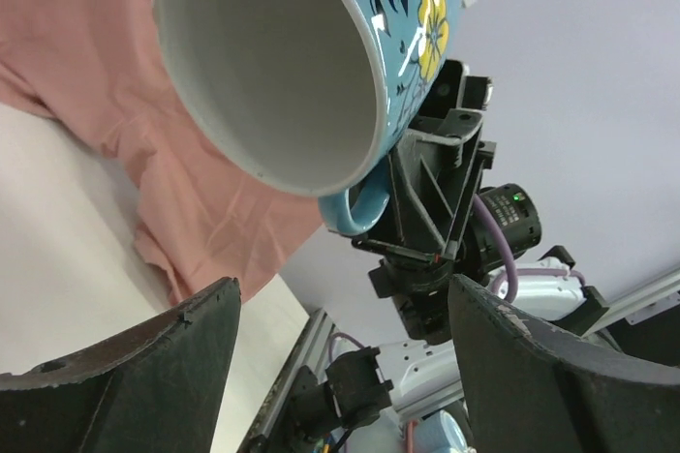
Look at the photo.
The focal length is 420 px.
**Hey, is the blue mug at (x=302, y=75) within 40 millimetres of your fingertips right now? Reply YES or NO.**
NO.

